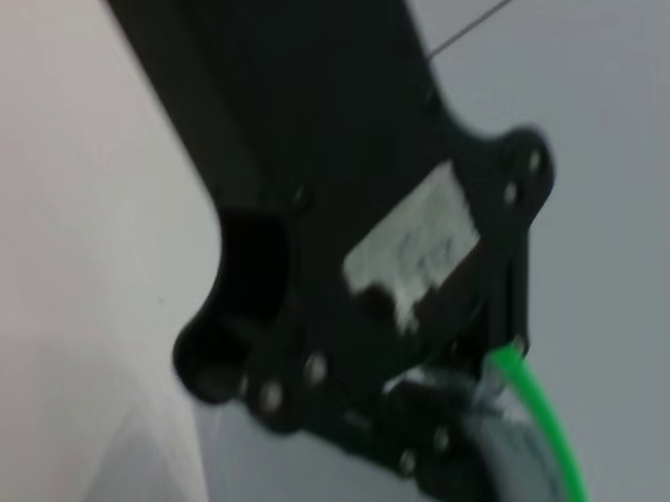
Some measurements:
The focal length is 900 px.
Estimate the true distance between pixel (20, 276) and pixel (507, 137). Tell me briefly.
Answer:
distance from pixel (20, 276) to pixel (507, 137) is roughly 230 mm
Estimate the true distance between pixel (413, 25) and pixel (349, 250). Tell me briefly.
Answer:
distance from pixel (413, 25) to pixel (349, 250) is roughly 39 mm
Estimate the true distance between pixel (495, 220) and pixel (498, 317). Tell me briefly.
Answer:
distance from pixel (495, 220) to pixel (498, 317) is roughly 21 mm
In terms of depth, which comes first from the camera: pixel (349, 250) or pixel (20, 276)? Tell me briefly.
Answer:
In the comparison between pixel (349, 250) and pixel (20, 276), the closer to the camera is pixel (349, 250).
